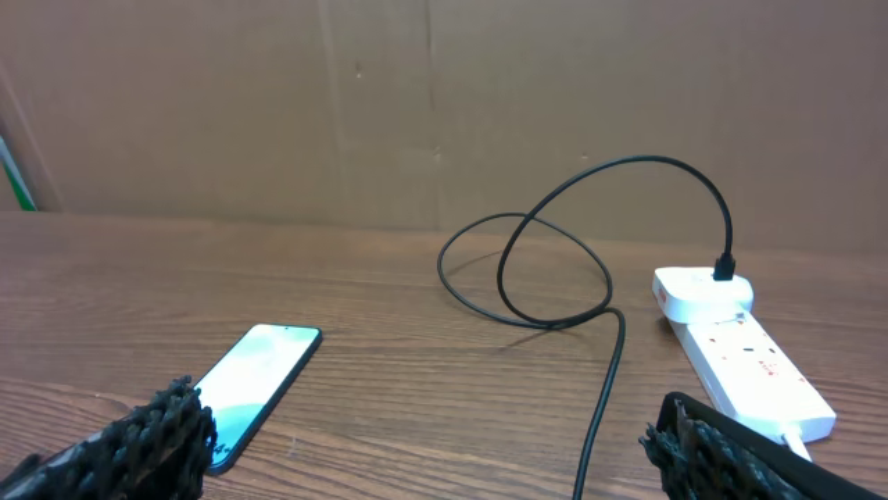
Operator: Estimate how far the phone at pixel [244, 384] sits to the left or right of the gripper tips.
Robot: Approximately 16cm to the left.
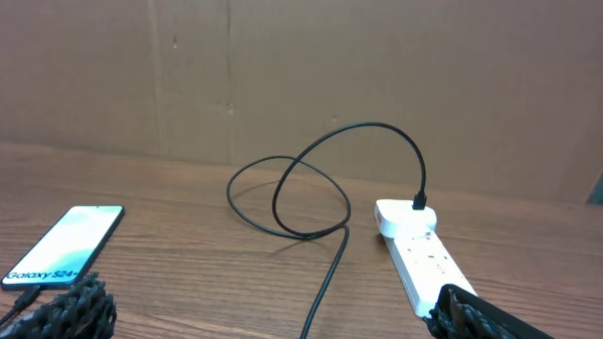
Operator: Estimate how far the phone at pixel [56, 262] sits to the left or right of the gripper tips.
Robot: Approximately 25cm to the left.
